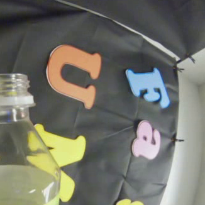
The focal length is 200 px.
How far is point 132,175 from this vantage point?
3.540ft

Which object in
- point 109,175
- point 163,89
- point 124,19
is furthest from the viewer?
point 163,89

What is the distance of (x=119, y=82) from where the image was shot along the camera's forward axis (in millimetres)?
1127

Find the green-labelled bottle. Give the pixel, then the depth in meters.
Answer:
(8, 196), 0.073 meters

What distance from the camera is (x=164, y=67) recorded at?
1.426 m

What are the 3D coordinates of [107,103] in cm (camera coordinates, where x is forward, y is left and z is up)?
(104.9, -2.5, -0.8)

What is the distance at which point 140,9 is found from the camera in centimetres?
109.0

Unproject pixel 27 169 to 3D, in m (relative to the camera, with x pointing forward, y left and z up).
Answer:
(0.084, 0.033, -0.035)

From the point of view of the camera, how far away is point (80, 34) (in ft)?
3.378

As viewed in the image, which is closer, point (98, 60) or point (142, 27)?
point (98, 60)

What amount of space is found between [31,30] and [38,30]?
31 mm

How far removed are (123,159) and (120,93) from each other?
397mm

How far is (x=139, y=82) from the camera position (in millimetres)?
1222

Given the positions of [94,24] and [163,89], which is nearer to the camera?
[94,24]

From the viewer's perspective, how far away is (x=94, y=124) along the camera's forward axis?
38.65 inches

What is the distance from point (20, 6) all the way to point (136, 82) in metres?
0.787

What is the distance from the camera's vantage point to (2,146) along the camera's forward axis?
8.4cm

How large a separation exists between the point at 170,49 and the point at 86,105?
2.956ft
